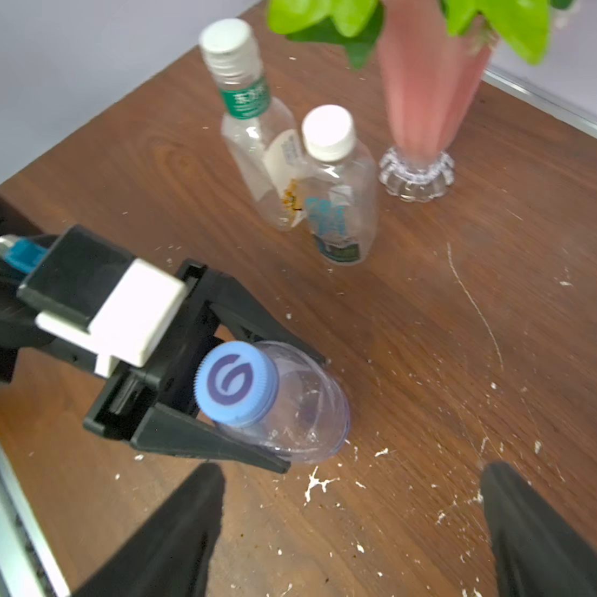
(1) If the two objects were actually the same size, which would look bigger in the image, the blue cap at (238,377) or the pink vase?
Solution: the blue cap
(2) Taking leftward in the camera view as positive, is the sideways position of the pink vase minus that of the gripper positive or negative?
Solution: negative
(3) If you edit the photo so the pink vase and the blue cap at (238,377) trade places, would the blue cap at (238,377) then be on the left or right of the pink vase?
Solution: right
